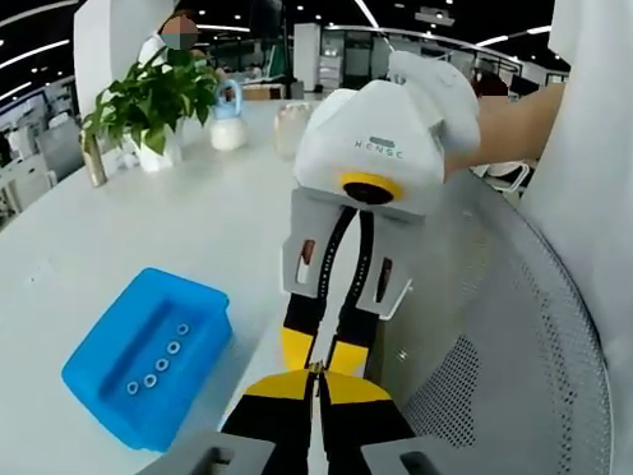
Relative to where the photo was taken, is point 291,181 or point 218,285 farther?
point 291,181

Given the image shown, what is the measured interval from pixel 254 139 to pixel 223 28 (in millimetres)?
4937

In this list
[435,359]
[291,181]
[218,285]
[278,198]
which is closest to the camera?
[435,359]

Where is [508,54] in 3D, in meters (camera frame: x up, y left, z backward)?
(3.924, -4.055, -3.604)

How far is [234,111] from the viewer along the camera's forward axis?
65.2 cm

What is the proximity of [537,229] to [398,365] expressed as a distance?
0.600ft

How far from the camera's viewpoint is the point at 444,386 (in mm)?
194

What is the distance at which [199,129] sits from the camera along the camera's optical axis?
38.12 inches

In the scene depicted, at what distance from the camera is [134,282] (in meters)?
0.244

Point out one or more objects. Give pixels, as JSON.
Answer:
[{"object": "container", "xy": [100, 369]}]

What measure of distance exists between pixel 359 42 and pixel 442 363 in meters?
6.067

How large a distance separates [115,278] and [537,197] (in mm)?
521

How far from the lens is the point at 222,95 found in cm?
63.0

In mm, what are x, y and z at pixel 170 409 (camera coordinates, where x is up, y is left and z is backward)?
(-139, 120, -163)

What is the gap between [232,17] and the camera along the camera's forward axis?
3.387 m

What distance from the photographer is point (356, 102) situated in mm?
103

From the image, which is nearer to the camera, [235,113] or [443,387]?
[443,387]

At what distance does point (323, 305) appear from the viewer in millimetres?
165
